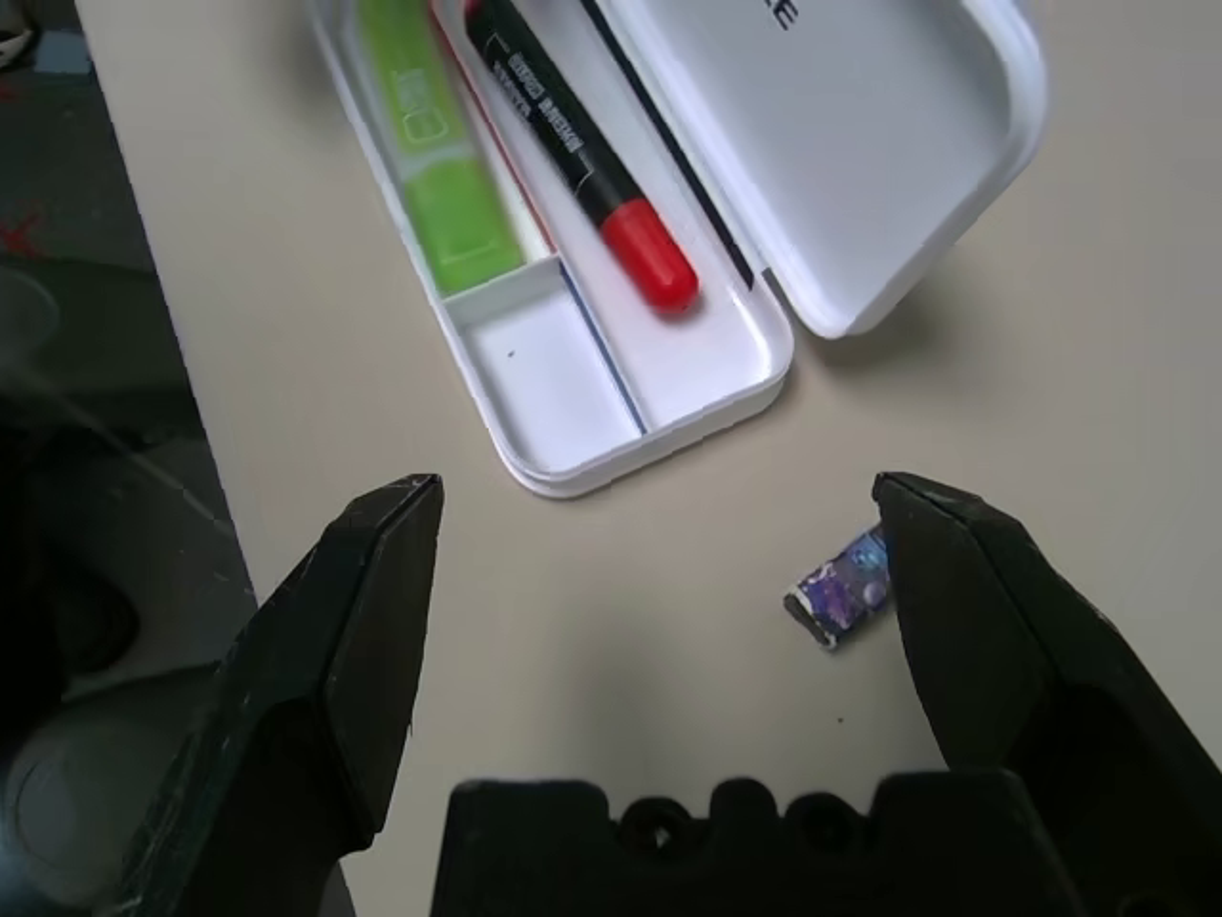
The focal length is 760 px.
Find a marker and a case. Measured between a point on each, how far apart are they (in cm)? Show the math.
Marker: pixel (604, 190), depth ≈ 21.7 cm
Case: pixel (816, 144), depth ≈ 18.6 cm
Gap across the image ≈ 5.2 cm
Depth gap = 21.7 - 18.6 = 3.1 cm
Distance = √(gap across the image² + depth gap²) = √(5.2² + 3.1²) = 6.1 cm
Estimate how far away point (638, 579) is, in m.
0.200
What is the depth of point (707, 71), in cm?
21.5
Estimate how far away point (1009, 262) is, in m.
0.223
